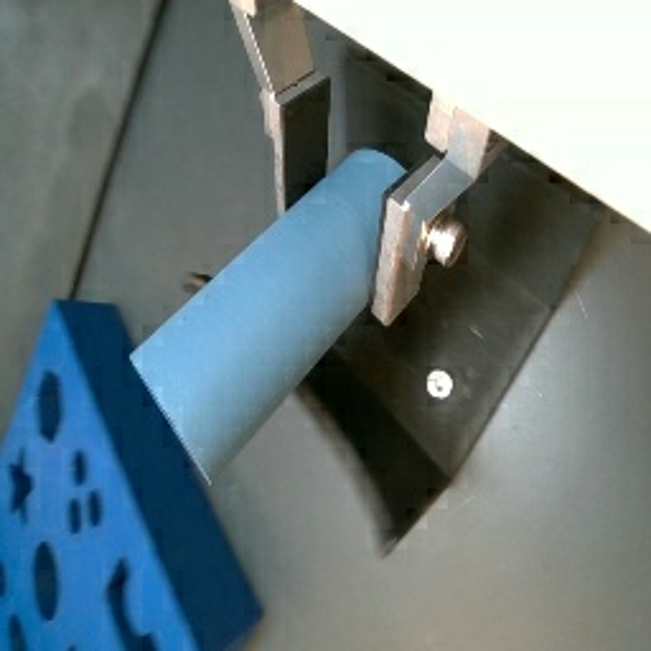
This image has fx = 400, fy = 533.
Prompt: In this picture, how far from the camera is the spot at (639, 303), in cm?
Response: approximately 15.2 cm

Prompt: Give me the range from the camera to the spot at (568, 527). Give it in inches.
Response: approximately 6.4 in

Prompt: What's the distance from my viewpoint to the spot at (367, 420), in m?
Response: approximately 0.177 m

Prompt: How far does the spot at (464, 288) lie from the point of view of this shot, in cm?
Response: approximately 18.0 cm

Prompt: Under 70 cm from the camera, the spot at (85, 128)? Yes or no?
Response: yes

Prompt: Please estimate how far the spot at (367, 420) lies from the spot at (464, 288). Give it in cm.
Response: approximately 6.3 cm

